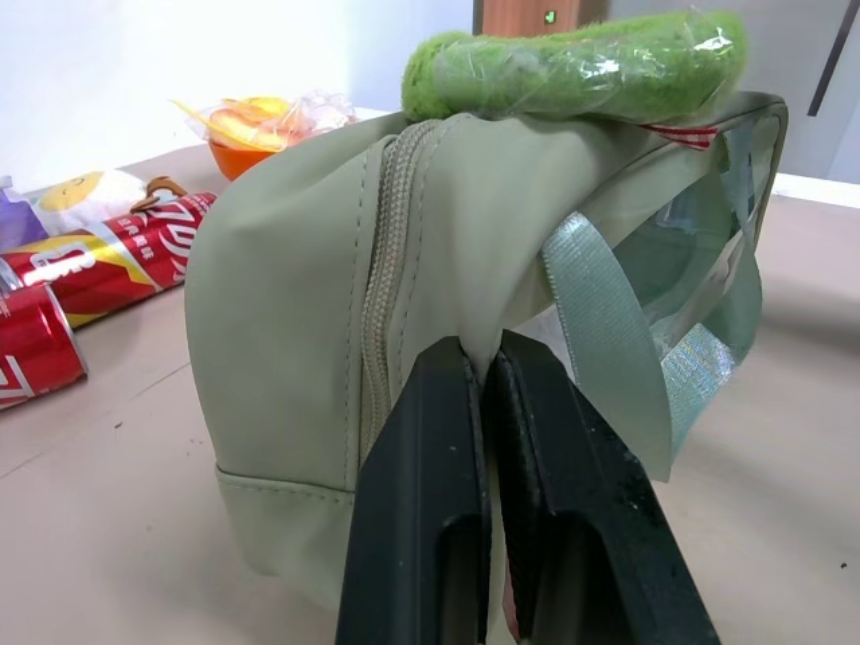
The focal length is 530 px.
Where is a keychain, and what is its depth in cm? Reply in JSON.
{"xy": [578, 61], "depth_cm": 11.0}
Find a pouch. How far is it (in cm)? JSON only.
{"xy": [296, 269], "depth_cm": 11.3}
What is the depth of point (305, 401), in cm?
12.3
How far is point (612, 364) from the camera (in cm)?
11.9
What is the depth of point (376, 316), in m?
0.11
